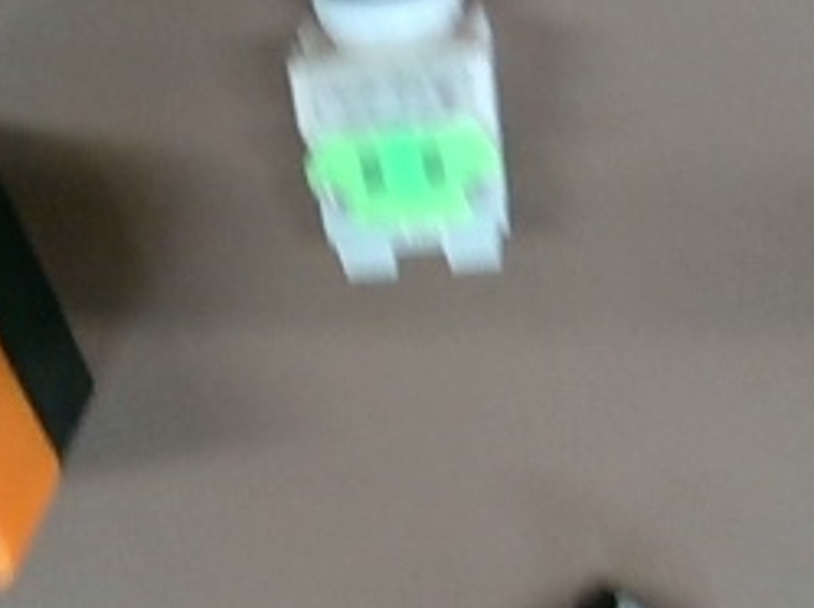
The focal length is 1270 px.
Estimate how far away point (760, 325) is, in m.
0.285
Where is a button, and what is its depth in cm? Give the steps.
Position in the image: (400, 93)
Opposite edges: (286, 73), (494, 53)
Size in pixels = √((494 − 286)² + (73 − 53)²) = 209 px
Actual size ≈ 3.8 cm
Depth = focal length × actual size ÷ size in pixels = 1270 × 3.8 ÷ 209 = 23.1 cm
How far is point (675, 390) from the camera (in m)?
0.294
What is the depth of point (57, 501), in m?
0.318
